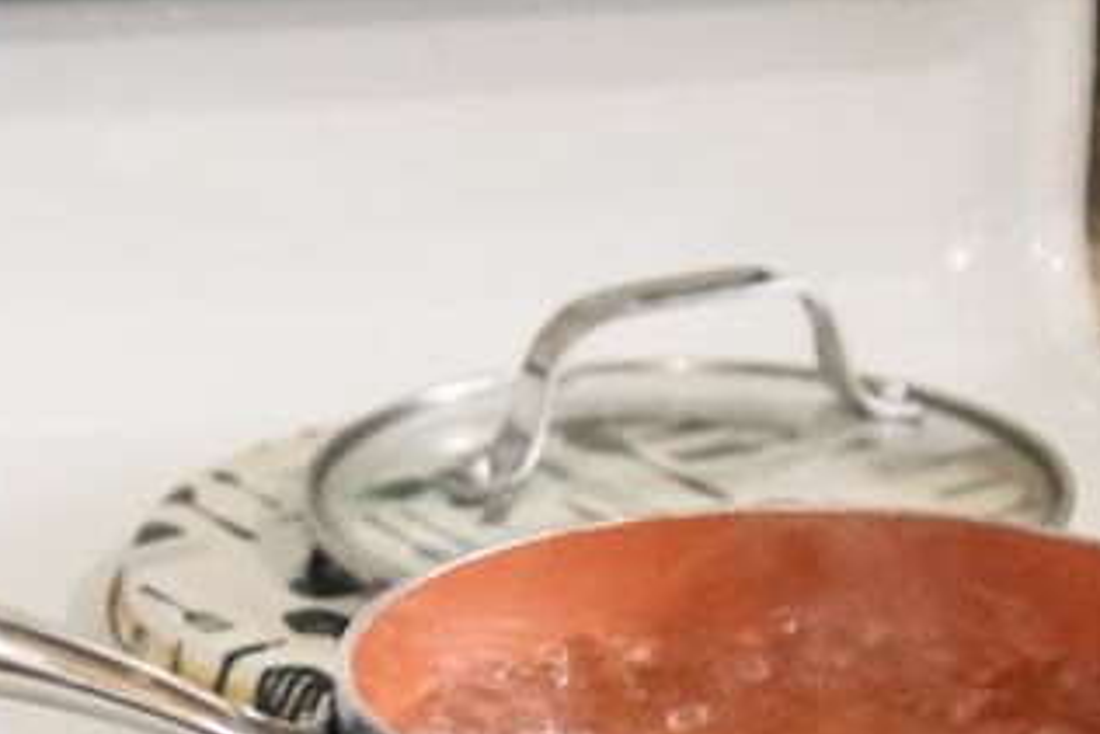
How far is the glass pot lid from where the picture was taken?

~107.7 centimetres.

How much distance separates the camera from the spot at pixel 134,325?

~115.0 centimetres.

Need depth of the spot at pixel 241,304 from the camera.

~115.7 centimetres.

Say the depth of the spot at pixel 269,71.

~113.7 centimetres.

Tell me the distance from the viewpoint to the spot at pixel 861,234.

~119.0 centimetres.

